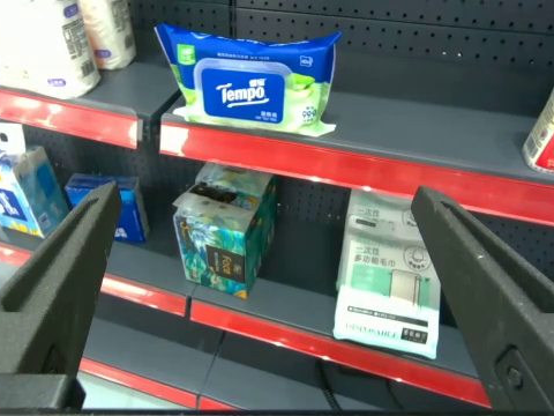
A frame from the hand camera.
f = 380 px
Operator: Can you tell how far the white pack @ (388, 272) is from the camera? Roughly is fine.
Robot: That's 70 cm.
Operator: Can you tell how far the teal box @ (223, 225) is from the camera? Roughly is fine.
Robot: That's 61 cm.
Operator: Can you tell how far the blue-green wipes pack @ (247, 80) is from the camera? Roughly is fine.
Robot: That's 41 cm.
Operator: Can you tell how far the point at (233, 253) is from the camera? Roughly is fine.
Robot: That's 65 cm.
Operator: Can you tell how far the point at (458, 164) is from the camera? Roughly is fine.
Robot: That's 42 cm.
Operator: Can you tell how far the point at (531, 116) is from the camera? Roughly is fine.
Robot: That's 52 cm.
Operator: is the point at (347, 80) nearer to camera compared to the point at (156, 111)
Robot: no
